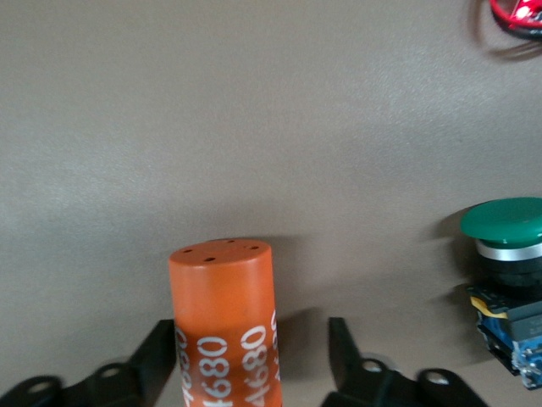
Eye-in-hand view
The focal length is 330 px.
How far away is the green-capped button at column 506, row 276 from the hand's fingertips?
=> 12.0 cm
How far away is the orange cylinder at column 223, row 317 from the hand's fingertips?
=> 4.2 cm
